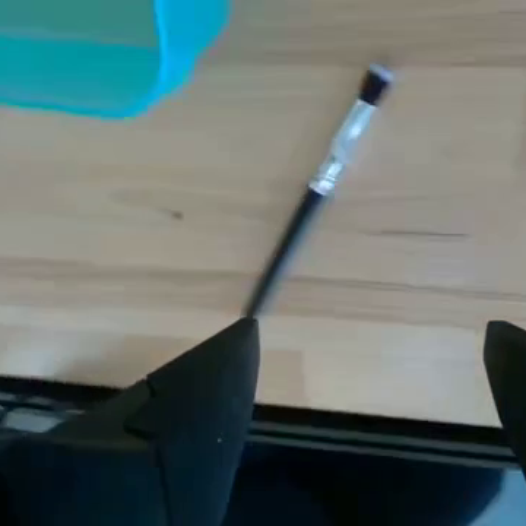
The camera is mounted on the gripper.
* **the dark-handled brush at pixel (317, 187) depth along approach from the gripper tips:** 4 in
